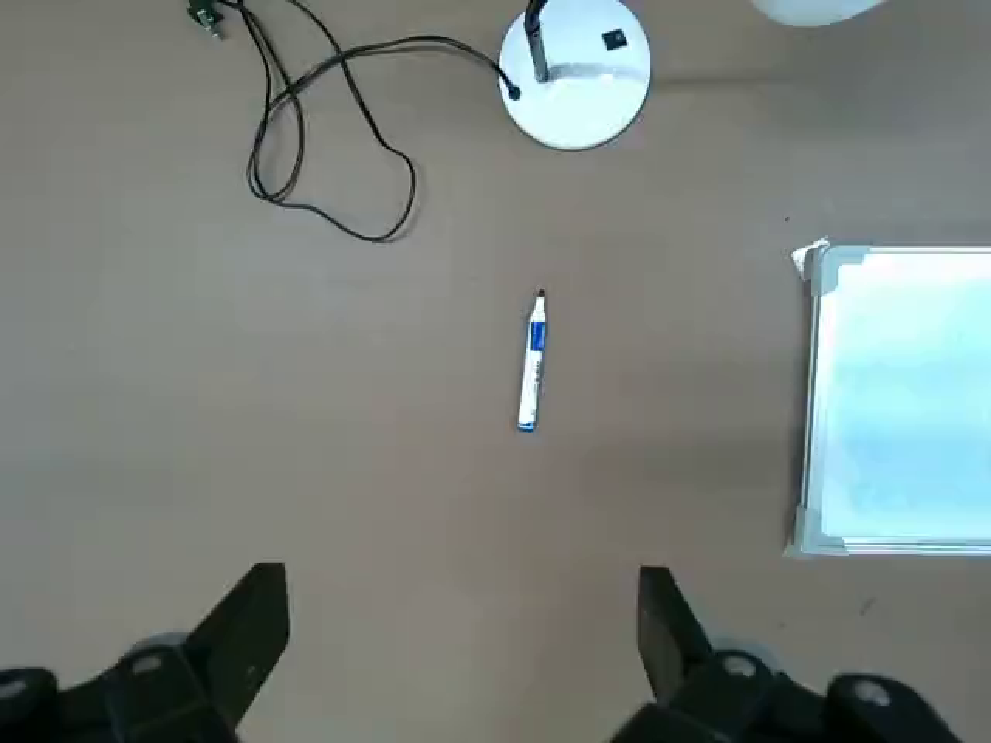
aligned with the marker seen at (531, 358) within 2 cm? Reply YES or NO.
NO
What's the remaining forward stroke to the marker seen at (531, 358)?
roughly 42.7 cm
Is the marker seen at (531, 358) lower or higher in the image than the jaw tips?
higher
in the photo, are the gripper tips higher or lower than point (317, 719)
higher
